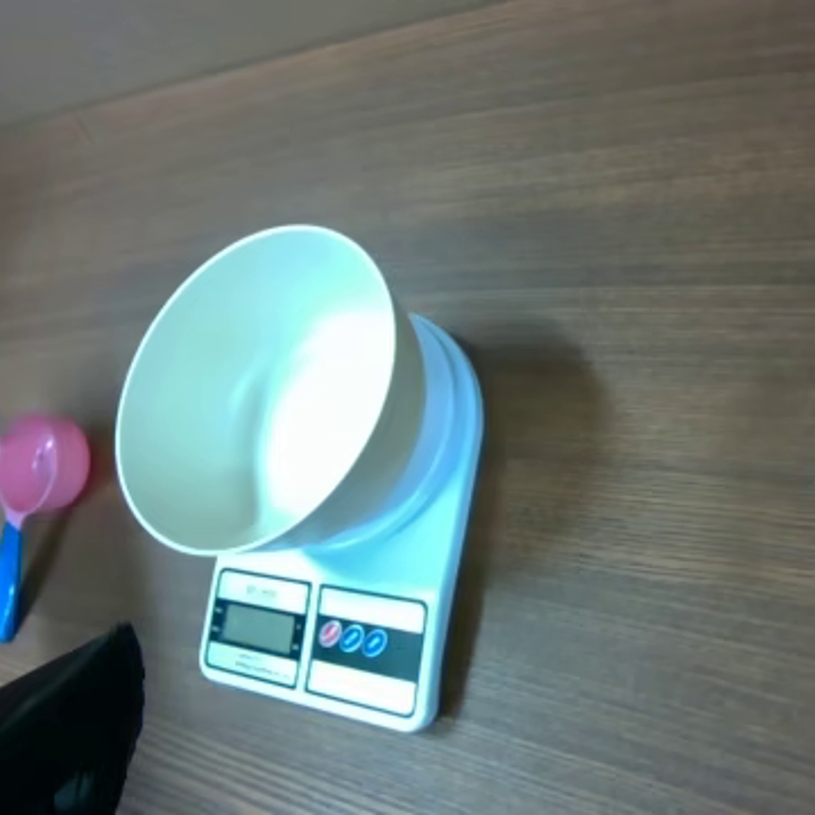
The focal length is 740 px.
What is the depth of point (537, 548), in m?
0.371
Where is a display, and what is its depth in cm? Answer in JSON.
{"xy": [263, 630], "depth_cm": 40.0}
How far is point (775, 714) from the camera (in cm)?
30.3
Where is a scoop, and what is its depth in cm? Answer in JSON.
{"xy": [41, 451], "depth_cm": 50.1}
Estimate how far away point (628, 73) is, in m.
0.448
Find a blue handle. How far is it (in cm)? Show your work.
Position in the image: (12, 542)
Opposite edges: (1, 642), (10, 524)
Apparent size = sqrt((10 - 1)^2 + (642 - 524)^2) = 118 px
True size ≈ 8.0 cm
Depth = focal length * true size / apparent size = 740 * 8.0 / 118 = 50.2 cm
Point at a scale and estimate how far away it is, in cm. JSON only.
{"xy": [329, 612], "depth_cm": 38.3}
